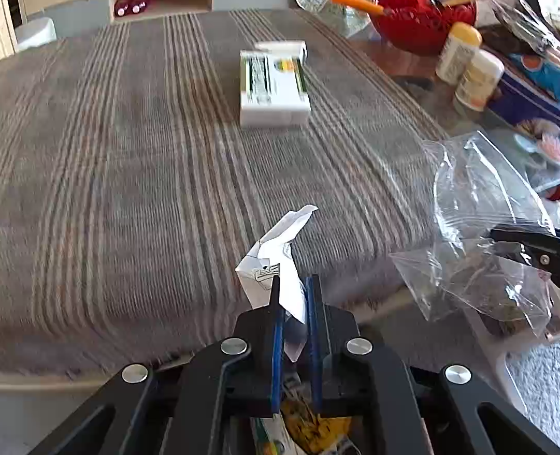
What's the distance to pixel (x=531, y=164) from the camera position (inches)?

approx. 13.3 in

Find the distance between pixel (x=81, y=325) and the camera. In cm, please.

approx. 17.5 cm

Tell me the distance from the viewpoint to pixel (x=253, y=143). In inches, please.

approx. 10.8 in

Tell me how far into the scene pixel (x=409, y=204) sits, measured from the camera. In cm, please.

approx. 25.2 cm

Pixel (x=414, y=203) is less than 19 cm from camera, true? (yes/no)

no

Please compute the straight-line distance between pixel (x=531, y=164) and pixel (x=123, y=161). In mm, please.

approx. 495 mm

